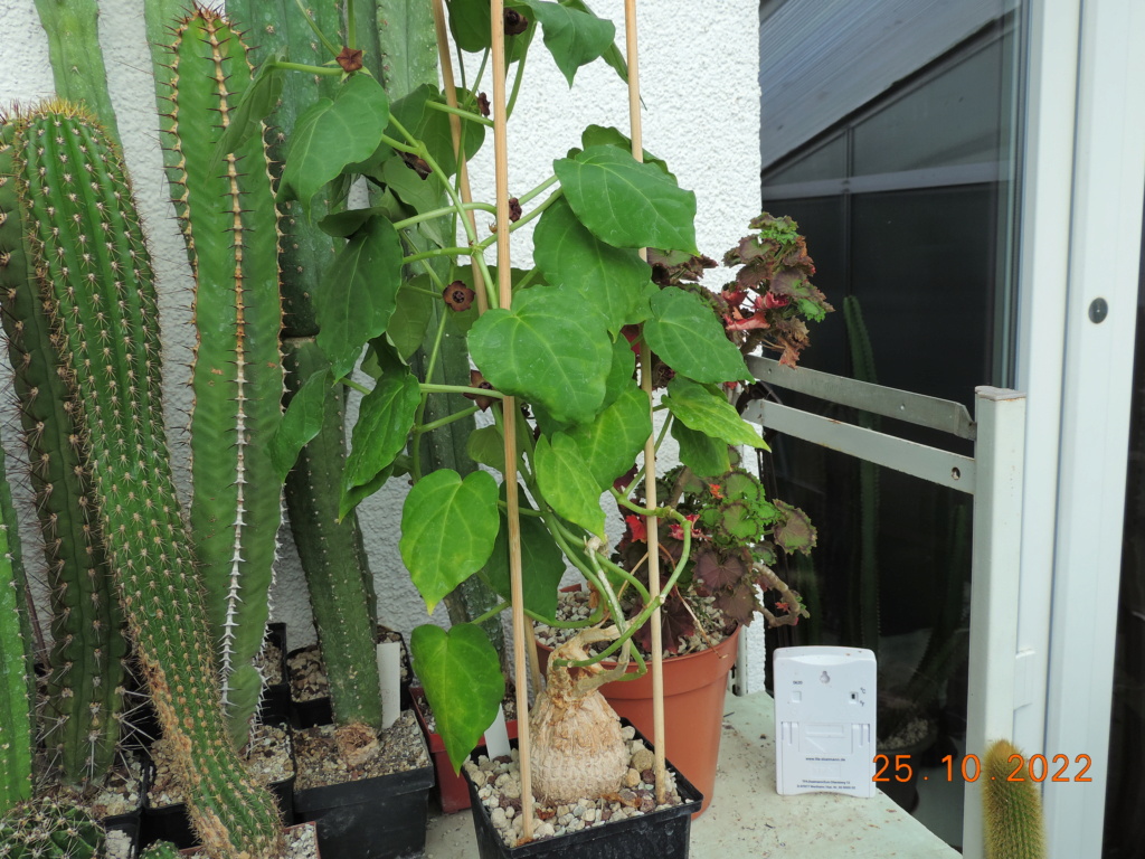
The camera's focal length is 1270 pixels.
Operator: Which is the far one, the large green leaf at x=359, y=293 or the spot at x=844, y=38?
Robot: the spot at x=844, y=38
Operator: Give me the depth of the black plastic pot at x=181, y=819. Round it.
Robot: around 0.81 m
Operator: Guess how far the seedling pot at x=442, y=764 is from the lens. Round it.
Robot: around 0.93 m
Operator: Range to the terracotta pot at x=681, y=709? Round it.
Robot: around 0.89 m
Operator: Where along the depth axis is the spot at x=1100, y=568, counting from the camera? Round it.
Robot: around 0.88 m
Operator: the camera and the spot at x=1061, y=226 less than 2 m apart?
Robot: yep
